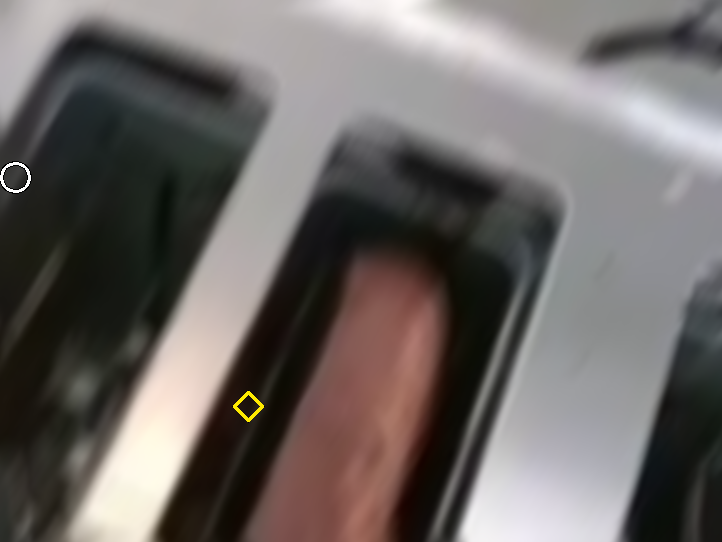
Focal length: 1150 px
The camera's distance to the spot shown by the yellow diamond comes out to 16.2 centimetres.
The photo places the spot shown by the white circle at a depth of 16.6 centimetres.
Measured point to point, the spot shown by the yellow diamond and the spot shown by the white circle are 4.9 centimetres apart.
